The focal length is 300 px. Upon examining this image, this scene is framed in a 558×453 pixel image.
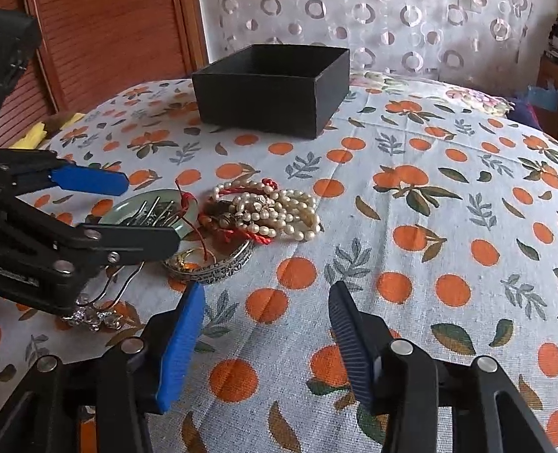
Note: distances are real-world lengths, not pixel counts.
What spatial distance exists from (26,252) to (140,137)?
243 mm

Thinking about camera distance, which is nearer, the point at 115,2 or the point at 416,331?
the point at 416,331

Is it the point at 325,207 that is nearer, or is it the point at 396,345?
the point at 396,345

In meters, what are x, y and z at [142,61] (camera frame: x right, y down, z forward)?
(-0.535, -0.653, 0.974)

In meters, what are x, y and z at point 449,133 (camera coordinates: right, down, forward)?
(0.171, -0.090, 0.255)

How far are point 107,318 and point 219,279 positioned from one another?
6.7cm

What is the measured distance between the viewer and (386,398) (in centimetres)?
6.3

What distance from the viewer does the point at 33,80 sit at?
1.964 feet

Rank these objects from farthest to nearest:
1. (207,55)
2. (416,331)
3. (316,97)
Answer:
(207,55) → (316,97) → (416,331)

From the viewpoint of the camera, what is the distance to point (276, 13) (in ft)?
5.67

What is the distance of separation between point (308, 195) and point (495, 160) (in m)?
0.19

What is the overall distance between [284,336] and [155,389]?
80mm

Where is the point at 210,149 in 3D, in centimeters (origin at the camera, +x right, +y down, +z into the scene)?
(-6.1, -6.8, 25.6)

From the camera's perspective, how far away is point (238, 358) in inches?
4.98

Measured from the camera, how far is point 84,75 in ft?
2.46

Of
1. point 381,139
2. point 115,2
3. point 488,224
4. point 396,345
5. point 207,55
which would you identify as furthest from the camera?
point 207,55

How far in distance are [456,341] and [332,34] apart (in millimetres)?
2106

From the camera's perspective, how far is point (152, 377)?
2.54 inches

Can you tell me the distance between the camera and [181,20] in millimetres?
1075

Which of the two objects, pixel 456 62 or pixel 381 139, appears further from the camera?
pixel 456 62

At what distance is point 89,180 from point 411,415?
0.22 meters

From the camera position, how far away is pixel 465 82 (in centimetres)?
157.4

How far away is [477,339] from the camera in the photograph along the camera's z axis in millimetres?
118
